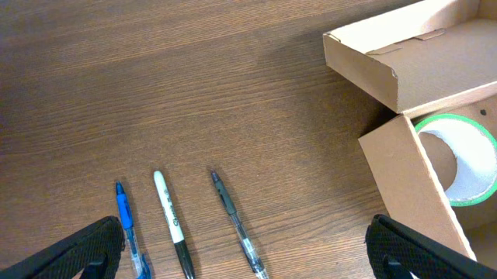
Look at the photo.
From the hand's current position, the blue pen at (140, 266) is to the left.
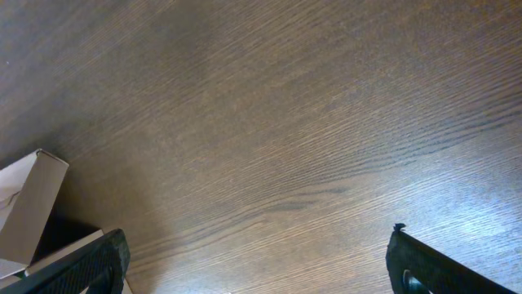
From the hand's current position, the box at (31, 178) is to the left.
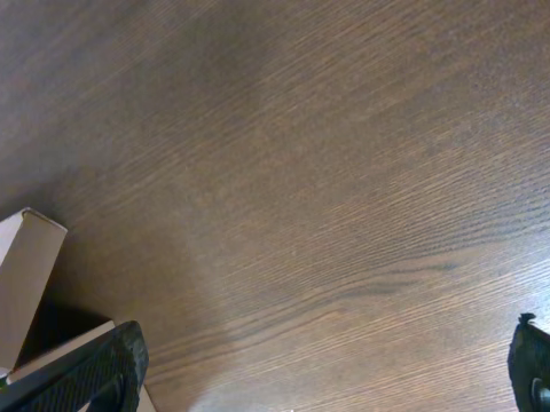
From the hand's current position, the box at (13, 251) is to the left.
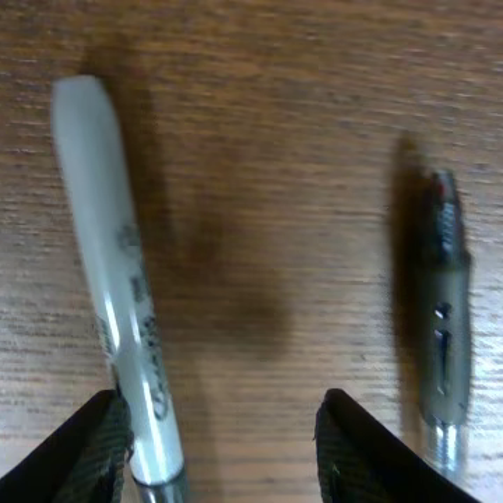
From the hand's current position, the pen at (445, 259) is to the right.
